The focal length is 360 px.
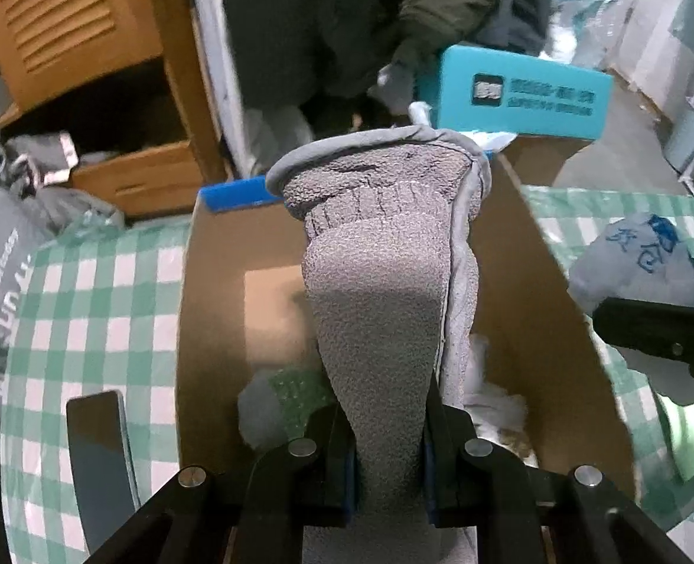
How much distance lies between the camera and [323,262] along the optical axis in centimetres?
10.0

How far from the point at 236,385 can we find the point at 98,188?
0.735 metres

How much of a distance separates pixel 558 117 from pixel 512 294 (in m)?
0.431

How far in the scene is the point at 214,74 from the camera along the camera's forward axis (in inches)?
20.40

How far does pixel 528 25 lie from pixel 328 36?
1.023 feet

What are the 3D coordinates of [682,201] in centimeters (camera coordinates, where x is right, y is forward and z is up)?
(50.1, 36.0, 12.7)

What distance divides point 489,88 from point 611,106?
4.194 ft

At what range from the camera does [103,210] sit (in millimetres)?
704

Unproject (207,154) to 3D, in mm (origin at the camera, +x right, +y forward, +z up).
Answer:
(-308, 713, 274)

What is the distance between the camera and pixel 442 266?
10.6 cm

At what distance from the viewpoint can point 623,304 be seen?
0.329 ft

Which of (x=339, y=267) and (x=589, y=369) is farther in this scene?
(x=589, y=369)

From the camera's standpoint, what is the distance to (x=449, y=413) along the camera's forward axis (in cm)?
9.1

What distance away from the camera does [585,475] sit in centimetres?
5.7

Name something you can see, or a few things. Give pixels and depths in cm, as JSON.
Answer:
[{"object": "open cardboard box", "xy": [211, 312], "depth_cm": 23.9}, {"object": "grey fleece glove", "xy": [383, 312], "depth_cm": 9.5}]

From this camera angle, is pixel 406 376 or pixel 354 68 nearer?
pixel 406 376

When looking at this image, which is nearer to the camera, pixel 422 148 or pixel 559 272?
pixel 422 148

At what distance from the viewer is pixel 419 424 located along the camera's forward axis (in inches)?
3.38
